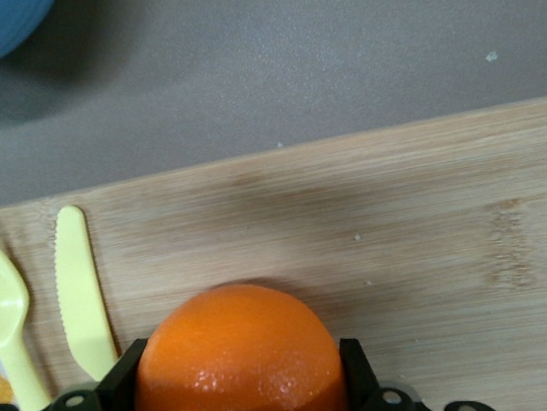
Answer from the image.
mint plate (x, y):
Not visible.
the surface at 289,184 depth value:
15.1cm.
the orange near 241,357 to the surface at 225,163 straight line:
7.3cm.
